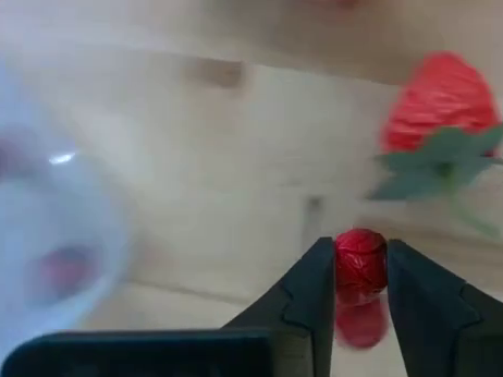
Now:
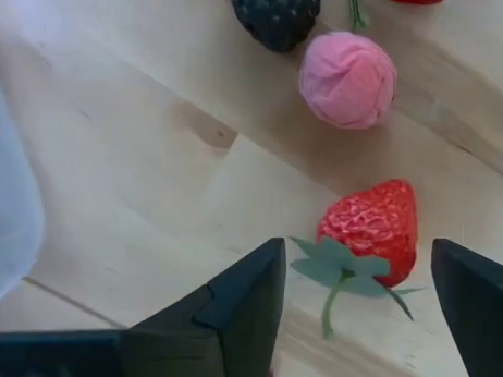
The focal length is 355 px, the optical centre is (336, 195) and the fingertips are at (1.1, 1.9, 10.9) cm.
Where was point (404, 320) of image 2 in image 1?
[497, 190]
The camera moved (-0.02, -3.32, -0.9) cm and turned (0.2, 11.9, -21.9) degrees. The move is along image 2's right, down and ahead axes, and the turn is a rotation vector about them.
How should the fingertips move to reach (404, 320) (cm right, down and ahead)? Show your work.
Same point in image 1: (497, 190)
Lens distortion: small
Without the rotation = (497, 190) rotated by (-0.2, -11.9, 21.9) degrees = (407, 235)
Parallax in y = 235 - 320 = -85 px
Pixels from centre = 235 - 195 = 40 px
Depth = (focal length × move down - pixels from centre × move ahead) / parallax = (355 × (-3.32) - 40 × (-0.9)) / (-85) = (-1178.6 - (-36)) / (-85) = -1142.6 / (-85) = 13.4 cm
Right of the camera = (x - centre x) × depth / focal length = (404 - 336) × 13.4 / 355 = 2.6 cm
Down from the camera = (y - centre y) × depth / focal length = (320 - 195) × 13.4 / 355 = 4.7 cm
Offset = (right, down, depth) - fingertips = (2.6, 4.7, 13.4) - (1.1, 1.9, 10.9) = (1.5, 2.8, 2.5) cm
Would closing now pinch that exact spot? no
